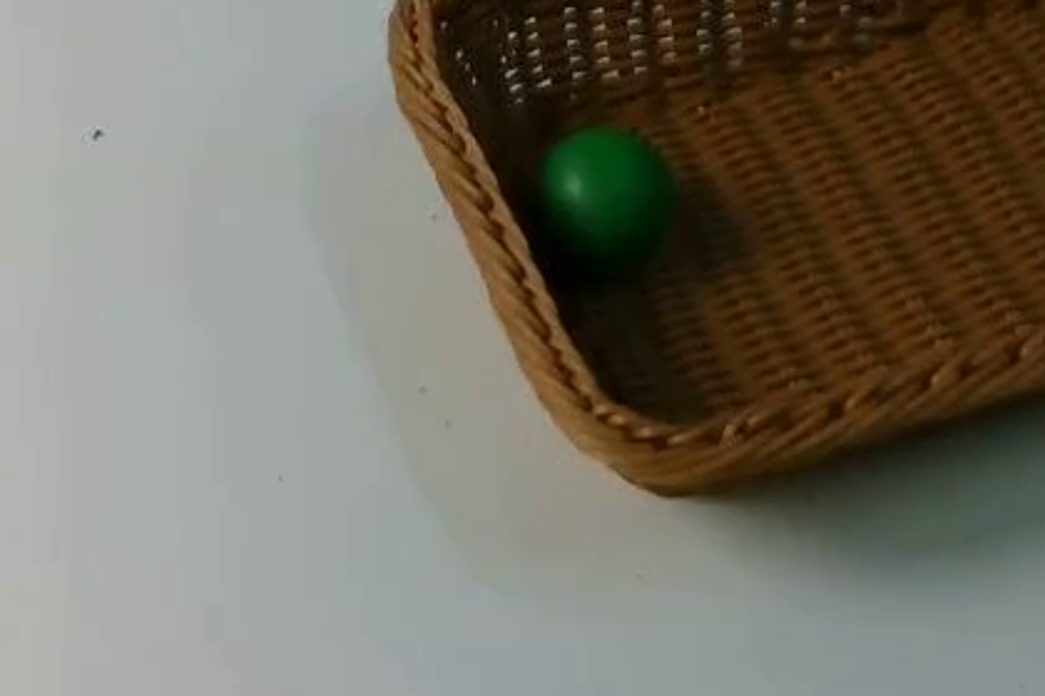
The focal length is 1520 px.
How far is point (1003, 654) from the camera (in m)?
0.42
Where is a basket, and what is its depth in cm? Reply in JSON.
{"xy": [941, 90], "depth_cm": 52.7}
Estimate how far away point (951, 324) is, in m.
0.47
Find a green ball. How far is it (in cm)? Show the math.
Pixel: (610, 195)
Edges: (576, 132), (641, 261)
Apparent size = sqrt((641 - 576)^2 + (261 - 132)^2) = 144 px
Real size: about 4.4 cm
Distance from the camera = focal length * real size / apparent size = 1520 * 4.4 / 144 = 46.4 cm
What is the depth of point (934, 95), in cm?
52.5
